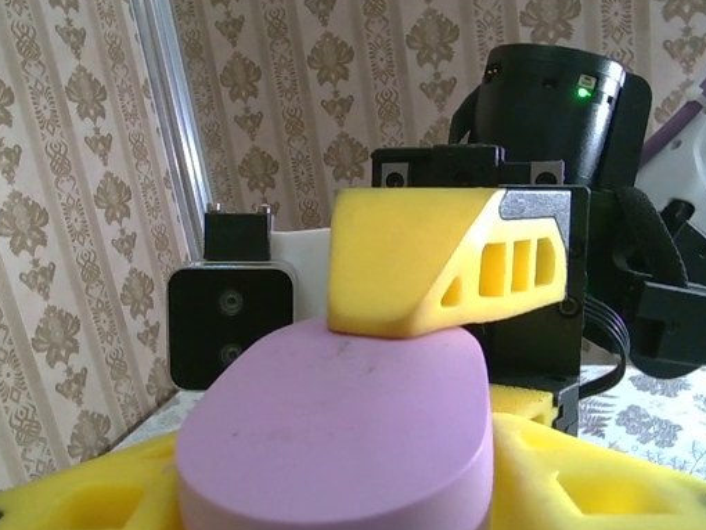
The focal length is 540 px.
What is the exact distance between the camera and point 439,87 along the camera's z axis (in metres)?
0.698

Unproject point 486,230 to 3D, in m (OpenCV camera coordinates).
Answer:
(0.024, -0.006, 0.096)

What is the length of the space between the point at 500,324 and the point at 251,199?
2.349 ft

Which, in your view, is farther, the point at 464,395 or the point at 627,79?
the point at 627,79

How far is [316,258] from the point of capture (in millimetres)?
185

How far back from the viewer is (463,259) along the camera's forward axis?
3.61 inches

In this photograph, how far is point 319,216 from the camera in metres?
0.805

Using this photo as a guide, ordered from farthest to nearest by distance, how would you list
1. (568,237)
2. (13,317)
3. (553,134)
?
(13,317)
(553,134)
(568,237)

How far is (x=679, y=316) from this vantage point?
0.733 feet

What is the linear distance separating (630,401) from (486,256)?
1.929ft

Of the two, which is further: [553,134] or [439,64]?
[439,64]

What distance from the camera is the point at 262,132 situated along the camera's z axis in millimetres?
790

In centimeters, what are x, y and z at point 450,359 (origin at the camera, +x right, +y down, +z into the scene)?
(1.4, 1.4, 8.0)

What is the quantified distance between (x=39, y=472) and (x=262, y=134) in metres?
0.513

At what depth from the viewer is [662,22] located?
23.79 inches

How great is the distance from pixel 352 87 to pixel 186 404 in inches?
19.41

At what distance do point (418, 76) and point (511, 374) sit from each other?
2.031 ft

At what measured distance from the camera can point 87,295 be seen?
664 mm

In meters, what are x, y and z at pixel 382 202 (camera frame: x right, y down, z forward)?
(0.006, -0.012, 0.102)

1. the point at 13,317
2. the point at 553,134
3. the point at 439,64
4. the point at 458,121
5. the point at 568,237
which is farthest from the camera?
the point at 439,64

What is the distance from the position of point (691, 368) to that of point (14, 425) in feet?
2.015

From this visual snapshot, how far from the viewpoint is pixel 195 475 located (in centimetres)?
6.1

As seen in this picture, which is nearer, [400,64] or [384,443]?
[384,443]
